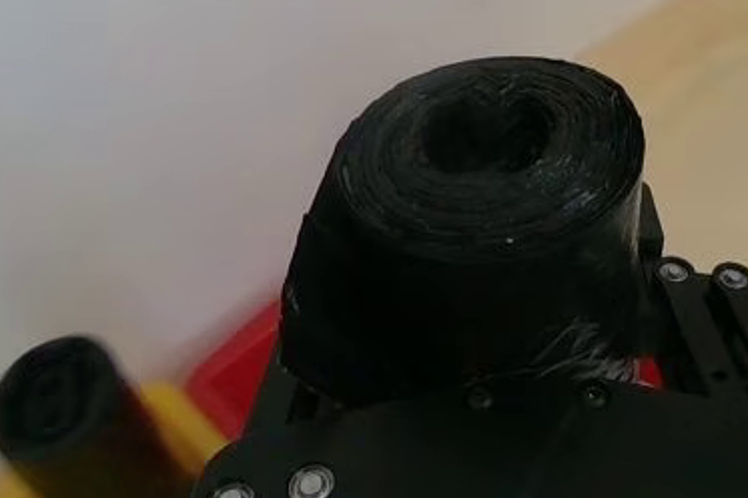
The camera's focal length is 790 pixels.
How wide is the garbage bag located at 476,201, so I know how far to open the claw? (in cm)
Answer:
5.5 centimeters or so.
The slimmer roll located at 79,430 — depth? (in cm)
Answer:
Close to 23.4 centimeters.
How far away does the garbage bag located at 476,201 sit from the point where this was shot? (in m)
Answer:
The depth is 0.119 meters.
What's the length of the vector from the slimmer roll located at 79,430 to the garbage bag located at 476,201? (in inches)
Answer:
I'd say 7.3 inches.
